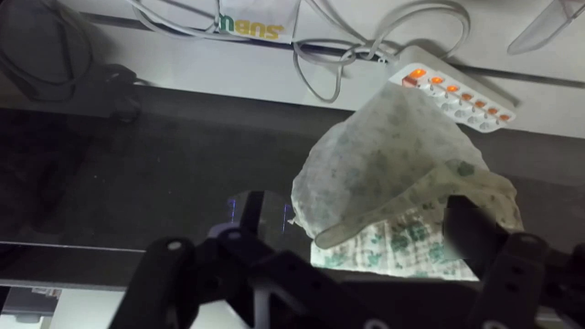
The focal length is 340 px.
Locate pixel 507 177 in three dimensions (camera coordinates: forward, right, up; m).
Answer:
(0.733, 0.467, -0.025)

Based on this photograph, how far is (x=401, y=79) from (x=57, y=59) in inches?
23.64

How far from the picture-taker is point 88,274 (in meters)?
0.557

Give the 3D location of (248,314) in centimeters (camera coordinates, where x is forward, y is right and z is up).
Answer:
(10.5, -1.4, -4.6)

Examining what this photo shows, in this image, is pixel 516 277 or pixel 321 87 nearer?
pixel 516 277

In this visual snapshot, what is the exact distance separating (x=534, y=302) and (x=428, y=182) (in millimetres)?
191

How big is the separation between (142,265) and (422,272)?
0.209m

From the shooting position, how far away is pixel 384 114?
324 millimetres

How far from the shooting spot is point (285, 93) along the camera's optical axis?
0.713m

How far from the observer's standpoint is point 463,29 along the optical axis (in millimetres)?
550

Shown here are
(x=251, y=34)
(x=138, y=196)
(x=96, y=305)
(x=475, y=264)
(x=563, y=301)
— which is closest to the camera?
(x=563, y=301)

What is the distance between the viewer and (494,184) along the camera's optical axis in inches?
10.31

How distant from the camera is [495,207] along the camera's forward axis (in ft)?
0.814

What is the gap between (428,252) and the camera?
244mm

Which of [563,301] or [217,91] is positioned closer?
[563,301]

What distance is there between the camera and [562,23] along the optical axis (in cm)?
49.1

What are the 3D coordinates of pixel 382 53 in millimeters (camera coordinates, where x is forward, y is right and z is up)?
(588, 155, 198)

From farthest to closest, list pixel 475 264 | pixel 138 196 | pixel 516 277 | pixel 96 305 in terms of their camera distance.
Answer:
1. pixel 96 305
2. pixel 138 196
3. pixel 475 264
4. pixel 516 277

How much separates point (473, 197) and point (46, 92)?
714 millimetres

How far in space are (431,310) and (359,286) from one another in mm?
19

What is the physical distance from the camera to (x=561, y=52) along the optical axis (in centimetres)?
59.3

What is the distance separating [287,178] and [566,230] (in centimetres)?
59.4
